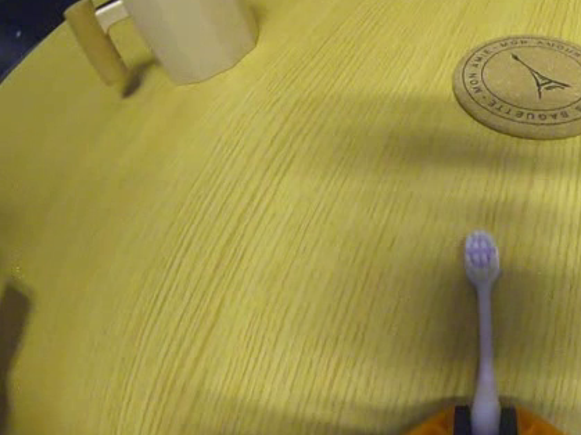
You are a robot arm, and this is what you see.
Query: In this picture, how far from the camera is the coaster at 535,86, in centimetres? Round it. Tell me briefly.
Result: About 20 cm from the camera.
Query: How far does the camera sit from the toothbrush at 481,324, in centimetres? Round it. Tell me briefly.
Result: Approximately 14 cm.
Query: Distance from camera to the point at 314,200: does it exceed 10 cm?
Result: Yes
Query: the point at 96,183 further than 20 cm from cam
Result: Yes
